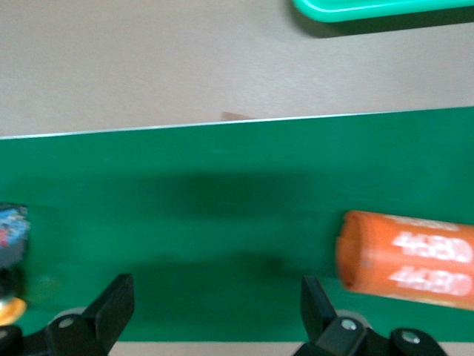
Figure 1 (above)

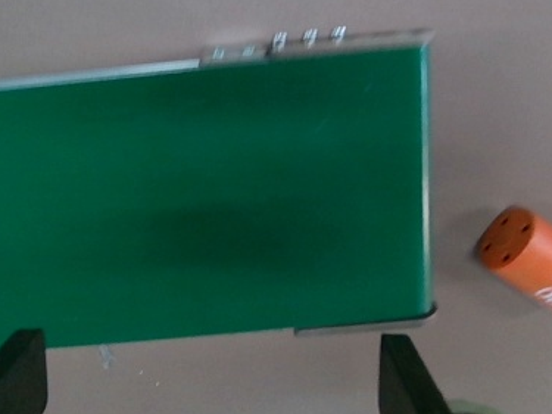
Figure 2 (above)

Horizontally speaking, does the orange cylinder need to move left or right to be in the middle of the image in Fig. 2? left
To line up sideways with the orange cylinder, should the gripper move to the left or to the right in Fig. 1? right
